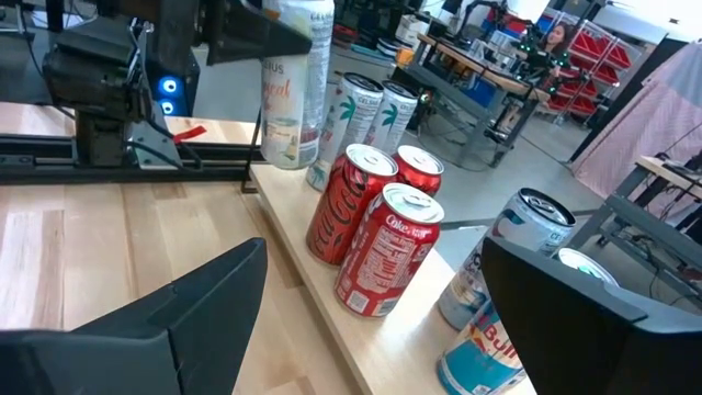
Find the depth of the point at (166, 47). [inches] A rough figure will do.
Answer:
8 in
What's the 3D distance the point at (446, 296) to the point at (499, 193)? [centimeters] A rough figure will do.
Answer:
291 cm
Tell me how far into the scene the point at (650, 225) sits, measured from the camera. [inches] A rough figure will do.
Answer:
87 in
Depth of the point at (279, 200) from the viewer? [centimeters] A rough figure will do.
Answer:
45 cm
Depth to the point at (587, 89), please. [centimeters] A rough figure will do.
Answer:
558 cm
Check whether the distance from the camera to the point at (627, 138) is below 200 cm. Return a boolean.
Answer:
false
